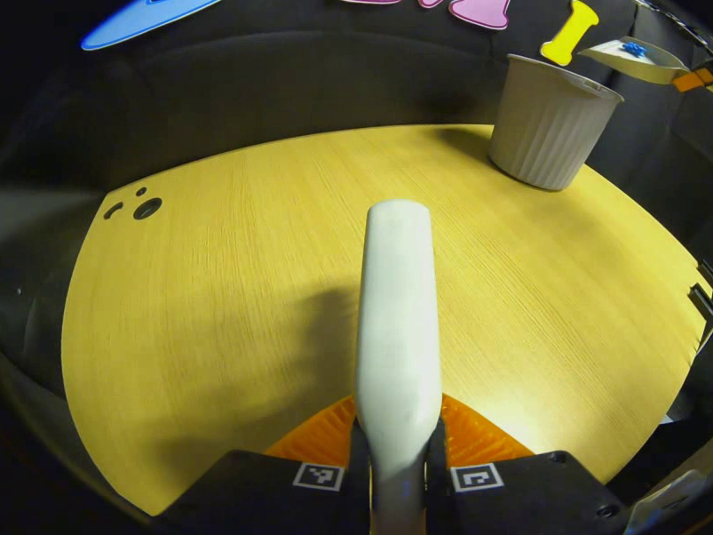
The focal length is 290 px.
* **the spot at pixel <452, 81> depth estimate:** 41.1 centimeters
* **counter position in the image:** <226, 297>
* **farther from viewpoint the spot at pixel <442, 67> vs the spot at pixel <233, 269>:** The spot at pixel <442, 67>
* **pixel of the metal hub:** Metal hub not found
